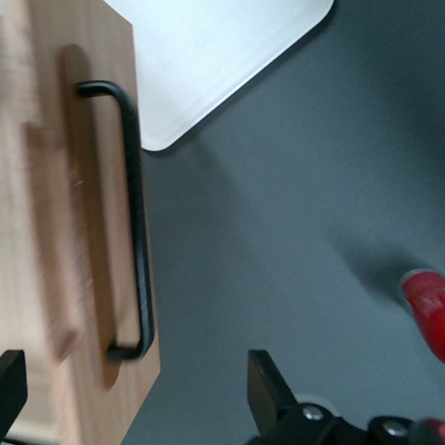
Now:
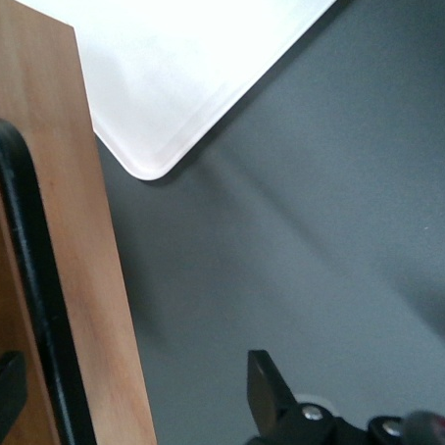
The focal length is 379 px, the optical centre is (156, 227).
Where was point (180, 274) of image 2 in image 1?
[170, 231]
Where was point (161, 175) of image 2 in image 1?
[162, 148]
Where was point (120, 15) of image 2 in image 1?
[142, 11]
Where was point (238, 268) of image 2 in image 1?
[218, 227]
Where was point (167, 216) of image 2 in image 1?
[164, 182]
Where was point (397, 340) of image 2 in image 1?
[332, 287]
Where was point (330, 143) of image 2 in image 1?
[298, 134]
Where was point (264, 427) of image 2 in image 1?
on the gripper
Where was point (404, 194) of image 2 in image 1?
[347, 177]
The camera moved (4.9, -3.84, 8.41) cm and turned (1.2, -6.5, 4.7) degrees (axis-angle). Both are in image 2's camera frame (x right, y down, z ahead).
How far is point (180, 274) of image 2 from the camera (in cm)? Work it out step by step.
Match in image 1: (170, 231)
Lens distortion: small
With the camera's turn undone = (170, 231) rotated by (-1.2, 6.5, -4.7) degrees = (214, 236)
Shift in y = 236 - 274 = -38 px
Pixels from centre = 236 - 227 = 9 px
Depth = (focal length * move down - pixels from centre * move ahead) / shift = (379 * (-3.84) - 9 * 8.41) / (-38) = (-1455.36 - 75.69) / (-38) = -1531.05 / (-38) = 40.3 cm
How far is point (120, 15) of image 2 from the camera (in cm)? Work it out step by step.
Match in image 1: (142, 11)
Lens distortion: small
With the camera's turn undone = (142, 11) rotated by (-1.2, 6.5, -4.7) degrees = (168, 22)
Shift in x = 168 - 120 = 48 px
Pixels from centre = 168 - 156 = 12 px
Depth = (focal length * move right - pixels from centre * move ahead) / shift = (379 * 4.9 - 12 * 8.41) / 48 = (1857.1 - 100.92) / 48 = 1756.18 / 48 = 36.6 cm
